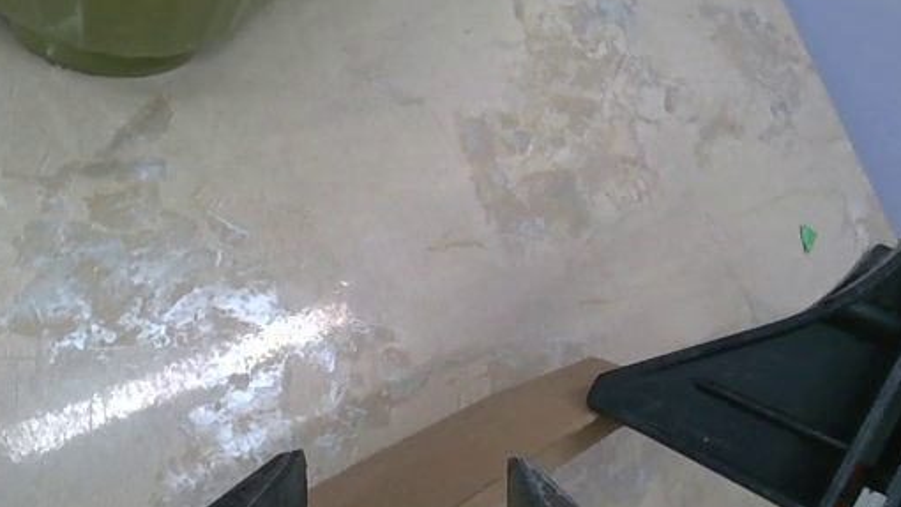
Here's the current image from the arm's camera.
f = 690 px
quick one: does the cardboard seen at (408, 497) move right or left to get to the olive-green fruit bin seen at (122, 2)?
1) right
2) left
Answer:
2
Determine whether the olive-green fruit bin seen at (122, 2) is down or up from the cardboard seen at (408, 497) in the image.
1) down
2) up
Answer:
2
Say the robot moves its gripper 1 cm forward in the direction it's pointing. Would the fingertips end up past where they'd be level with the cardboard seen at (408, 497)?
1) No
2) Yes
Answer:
1
